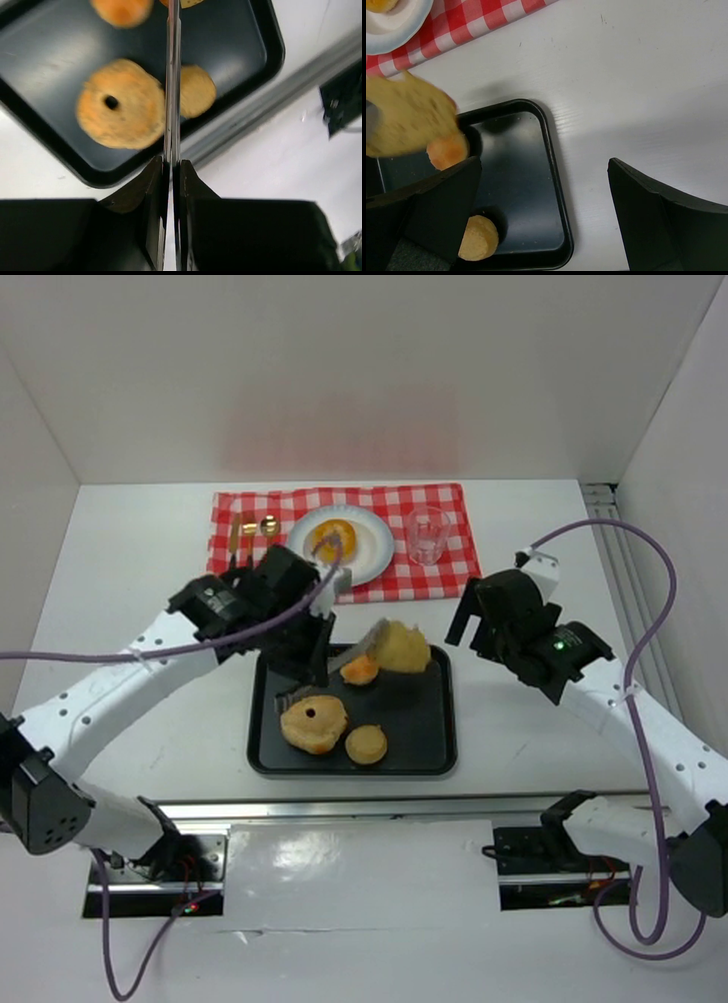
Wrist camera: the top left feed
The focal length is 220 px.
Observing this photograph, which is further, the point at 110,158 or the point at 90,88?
the point at 110,158

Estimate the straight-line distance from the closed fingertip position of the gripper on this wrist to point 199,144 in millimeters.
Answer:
219

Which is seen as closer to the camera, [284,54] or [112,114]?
[112,114]

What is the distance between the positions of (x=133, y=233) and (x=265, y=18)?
32.6 cm

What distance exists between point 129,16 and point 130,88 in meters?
0.08

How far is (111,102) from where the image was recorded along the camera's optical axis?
27.9 centimetres

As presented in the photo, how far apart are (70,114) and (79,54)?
7.7cm

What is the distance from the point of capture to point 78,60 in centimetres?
26.5

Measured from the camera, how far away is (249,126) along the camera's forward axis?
375 millimetres

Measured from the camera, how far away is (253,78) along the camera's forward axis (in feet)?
1.10

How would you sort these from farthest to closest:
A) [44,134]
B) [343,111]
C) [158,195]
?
[343,111], [44,134], [158,195]

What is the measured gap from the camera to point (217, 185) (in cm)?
39.9

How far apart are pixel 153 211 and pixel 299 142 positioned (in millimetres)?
397

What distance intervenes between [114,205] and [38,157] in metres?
0.28

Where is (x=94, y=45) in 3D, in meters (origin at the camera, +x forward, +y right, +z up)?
(0.264, -0.104, 0.110)

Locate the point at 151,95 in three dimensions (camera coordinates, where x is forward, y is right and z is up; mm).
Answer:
(262, -35, 50)

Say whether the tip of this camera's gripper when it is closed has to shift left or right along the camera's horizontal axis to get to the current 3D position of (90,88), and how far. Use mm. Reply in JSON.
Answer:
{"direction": "left", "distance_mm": 101}

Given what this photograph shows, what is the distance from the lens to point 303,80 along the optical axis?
1.223 ft

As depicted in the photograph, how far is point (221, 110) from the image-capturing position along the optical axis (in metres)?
0.33

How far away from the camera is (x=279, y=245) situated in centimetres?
2.9

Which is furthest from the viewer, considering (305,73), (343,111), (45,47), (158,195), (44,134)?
(343,111)

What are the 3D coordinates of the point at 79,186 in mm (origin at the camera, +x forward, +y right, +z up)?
(332, -153, -74)

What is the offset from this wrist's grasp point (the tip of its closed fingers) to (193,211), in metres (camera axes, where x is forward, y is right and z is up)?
(-0.110, 0.008, 0.003)

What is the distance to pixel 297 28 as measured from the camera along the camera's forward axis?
0.33 metres

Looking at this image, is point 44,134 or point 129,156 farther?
point 129,156

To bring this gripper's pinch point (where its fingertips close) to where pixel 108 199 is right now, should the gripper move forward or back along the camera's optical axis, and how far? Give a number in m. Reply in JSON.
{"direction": "back", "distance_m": 0.069}

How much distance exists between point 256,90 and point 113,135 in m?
0.21
